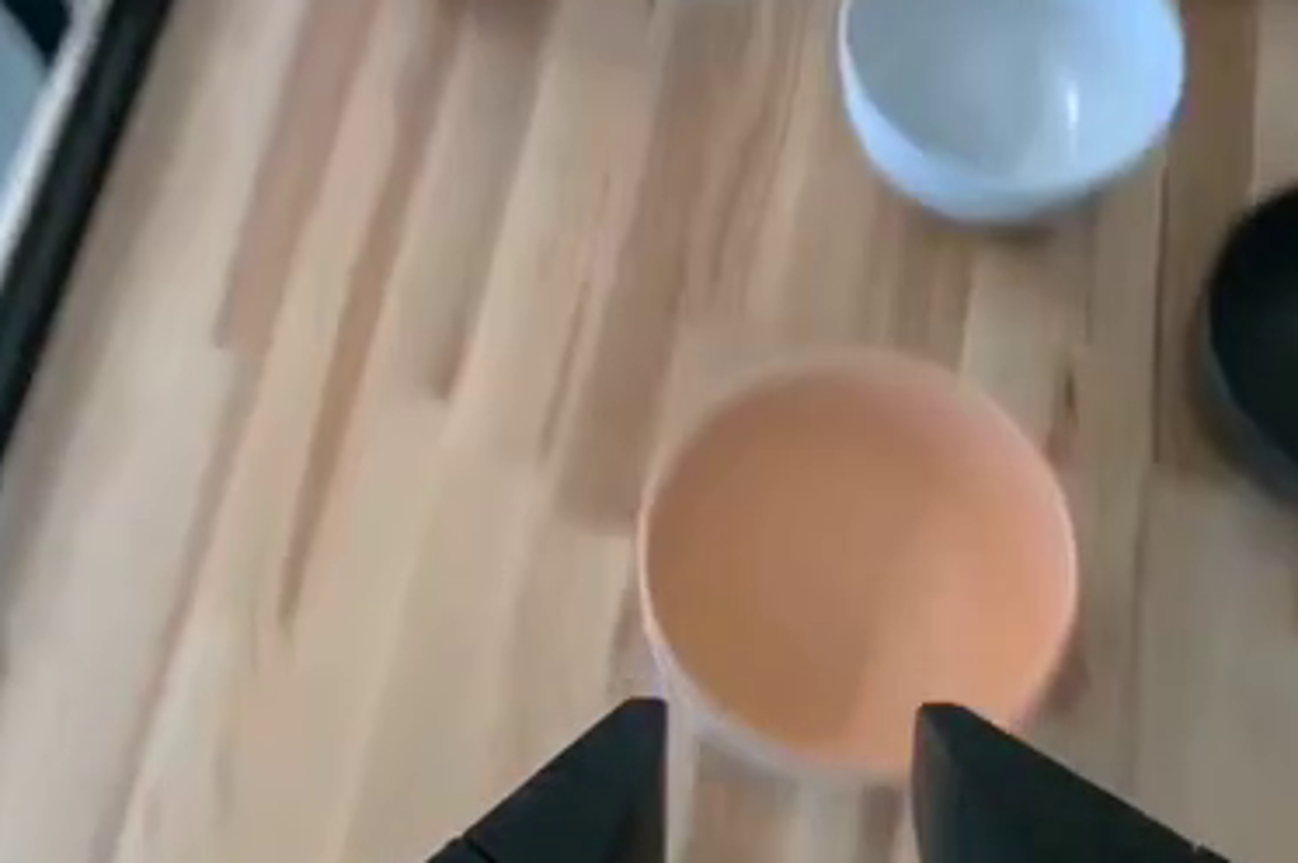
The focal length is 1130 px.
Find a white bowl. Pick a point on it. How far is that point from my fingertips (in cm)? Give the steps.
Where the fingertips would meet: pixel (811, 760), depth ≈ 11.0 cm
White bowl: pixel (1014, 46), depth ≈ 54.5 cm
Ahead = object depth - fingertip depth = 54.5 - 11.0 = 43.5 cm
Right of the fingertips ≈ 13.9 cm
Down from the fingertips ≈ -27.0 cm
Straight-line distance = sqrt(ahead^2 + right^2 + down^2) = sqrt(43.5^2 + 13.9^2 + (-27.0)^2) = 53.1 cm
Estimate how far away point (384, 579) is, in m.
0.488
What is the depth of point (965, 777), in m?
0.089
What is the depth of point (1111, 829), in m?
0.078
